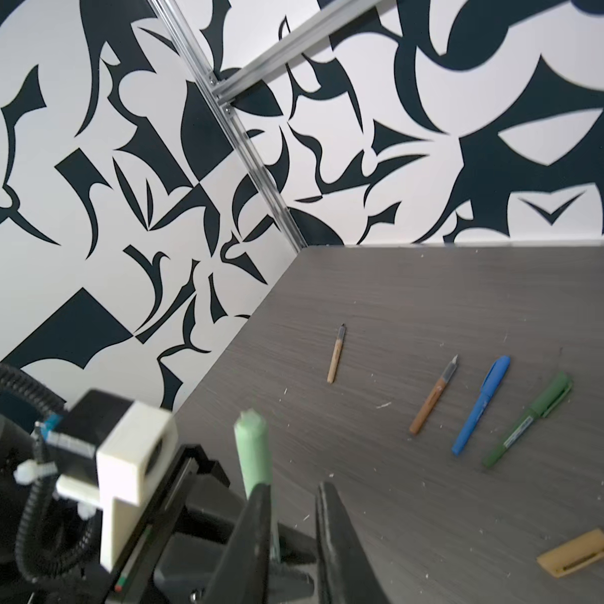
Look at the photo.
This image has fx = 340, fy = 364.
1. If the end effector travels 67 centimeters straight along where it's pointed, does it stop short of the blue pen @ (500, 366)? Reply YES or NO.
NO
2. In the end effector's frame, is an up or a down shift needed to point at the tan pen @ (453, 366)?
Down
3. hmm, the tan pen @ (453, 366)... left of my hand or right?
Right
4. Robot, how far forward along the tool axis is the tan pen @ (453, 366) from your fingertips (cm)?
31.9 centimeters
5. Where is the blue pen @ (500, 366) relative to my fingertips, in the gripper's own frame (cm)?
26.6 centimeters to the right, 17.1 centimeters down, 28.8 centimeters forward
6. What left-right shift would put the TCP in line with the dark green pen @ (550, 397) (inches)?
11.4 inches to the right
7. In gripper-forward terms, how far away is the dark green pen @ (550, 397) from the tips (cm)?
23.0 centimeters
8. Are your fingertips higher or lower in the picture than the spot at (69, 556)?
Higher
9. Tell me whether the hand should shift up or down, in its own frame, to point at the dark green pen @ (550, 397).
Down
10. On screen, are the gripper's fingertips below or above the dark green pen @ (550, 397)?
Below
